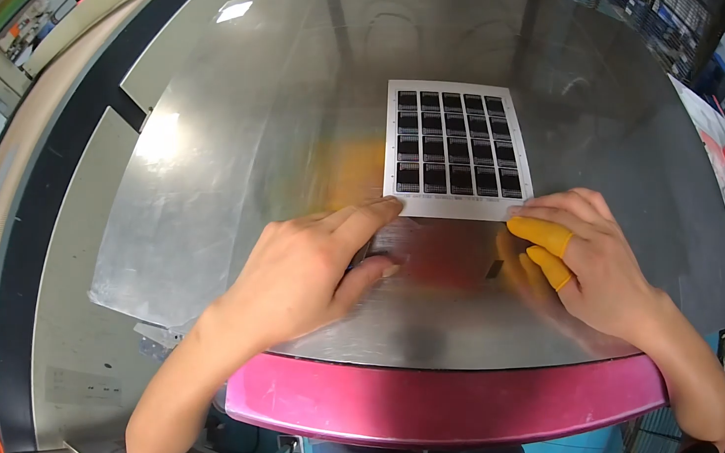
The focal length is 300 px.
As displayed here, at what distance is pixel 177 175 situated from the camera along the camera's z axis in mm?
325

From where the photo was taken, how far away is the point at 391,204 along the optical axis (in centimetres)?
23.3

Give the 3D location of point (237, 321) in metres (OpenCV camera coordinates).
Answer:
(-0.088, 0.067, 0.195)

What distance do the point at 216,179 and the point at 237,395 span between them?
231mm

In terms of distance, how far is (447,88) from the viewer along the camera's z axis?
326mm

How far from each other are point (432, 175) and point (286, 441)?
1.10 m

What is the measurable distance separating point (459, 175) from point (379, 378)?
0.20 metres

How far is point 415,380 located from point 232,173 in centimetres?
27.9

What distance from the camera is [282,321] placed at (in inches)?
7.74

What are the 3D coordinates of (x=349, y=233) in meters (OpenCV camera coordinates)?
(-0.009, 0.005, 0.203)

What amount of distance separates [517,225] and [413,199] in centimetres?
9.7

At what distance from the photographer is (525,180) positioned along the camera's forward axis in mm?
270

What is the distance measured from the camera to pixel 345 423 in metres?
0.21

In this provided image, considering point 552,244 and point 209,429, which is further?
point 209,429

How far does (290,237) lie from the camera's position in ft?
0.68

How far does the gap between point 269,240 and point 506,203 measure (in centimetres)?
21.4

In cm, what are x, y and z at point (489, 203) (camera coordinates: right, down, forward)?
(11.9, -2.2, 26.7)

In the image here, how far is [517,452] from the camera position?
38.2cm

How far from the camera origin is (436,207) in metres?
0.27
